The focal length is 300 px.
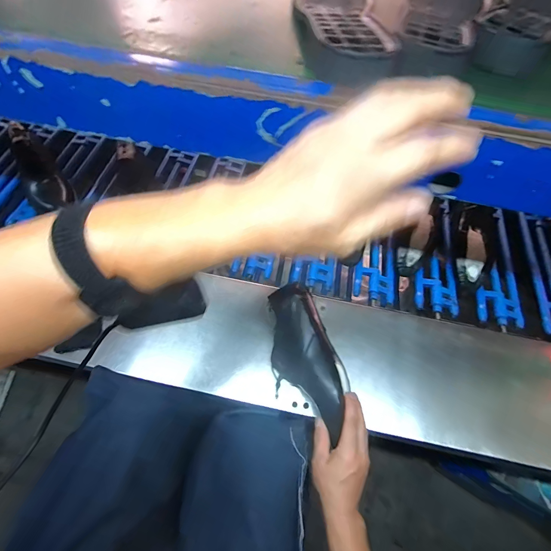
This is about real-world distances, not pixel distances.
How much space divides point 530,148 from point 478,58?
0.134 meters

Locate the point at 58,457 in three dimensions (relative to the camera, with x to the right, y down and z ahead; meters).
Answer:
(-0.335, 0.281, 0.459)

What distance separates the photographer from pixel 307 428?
18.98 inches

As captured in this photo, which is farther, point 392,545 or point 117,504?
point 392,545

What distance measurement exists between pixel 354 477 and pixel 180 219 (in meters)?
0.427

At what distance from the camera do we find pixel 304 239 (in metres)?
0.185

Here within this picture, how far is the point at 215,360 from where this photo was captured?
1.909ft

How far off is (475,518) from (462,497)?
73 mm

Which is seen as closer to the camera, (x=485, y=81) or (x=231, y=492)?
(x=485, y=81)

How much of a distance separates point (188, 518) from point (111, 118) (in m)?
0.545

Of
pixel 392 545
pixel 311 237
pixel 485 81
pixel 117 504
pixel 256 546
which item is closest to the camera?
pixel 311 237

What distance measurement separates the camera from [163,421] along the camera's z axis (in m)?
0.494

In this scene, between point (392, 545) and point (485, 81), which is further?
point (392, 545)

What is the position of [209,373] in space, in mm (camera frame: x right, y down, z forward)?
(-128, 188, 571)

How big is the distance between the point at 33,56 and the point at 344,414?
55.7cm

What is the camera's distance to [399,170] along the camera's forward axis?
6.42 inches

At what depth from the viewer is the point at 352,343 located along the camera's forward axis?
608 millimetres

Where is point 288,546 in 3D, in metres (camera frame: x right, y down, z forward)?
(0.017, 0.359, 0.395)

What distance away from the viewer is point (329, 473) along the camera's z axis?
1.381 ft

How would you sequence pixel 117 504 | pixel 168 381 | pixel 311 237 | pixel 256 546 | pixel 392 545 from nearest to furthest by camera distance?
pixel 311 237 < pixel 256 546 < pixel 117 504 < pixel 168 381 < pixel 392 545

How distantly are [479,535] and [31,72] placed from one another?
1.730 meters

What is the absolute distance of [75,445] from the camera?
45.5cm

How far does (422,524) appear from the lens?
109.3 cm
